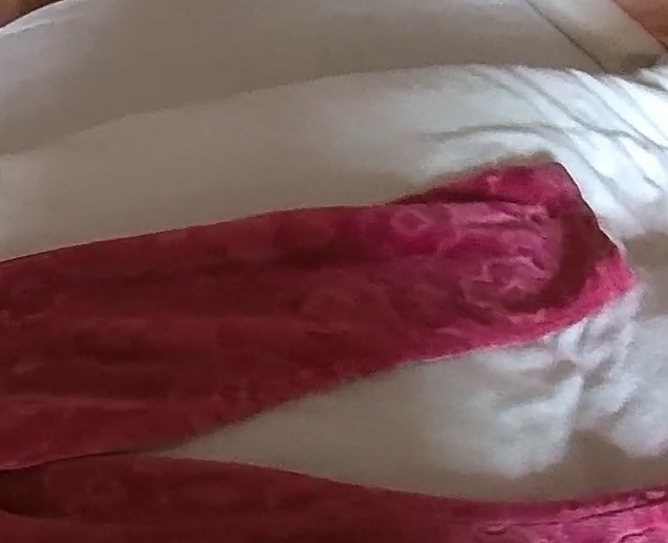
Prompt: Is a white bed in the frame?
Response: yes

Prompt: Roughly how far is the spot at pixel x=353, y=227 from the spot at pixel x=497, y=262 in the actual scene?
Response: 12.8 cm

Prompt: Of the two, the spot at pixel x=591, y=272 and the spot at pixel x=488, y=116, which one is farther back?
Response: the spot at pixel x=488, y=116

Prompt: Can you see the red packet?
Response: no

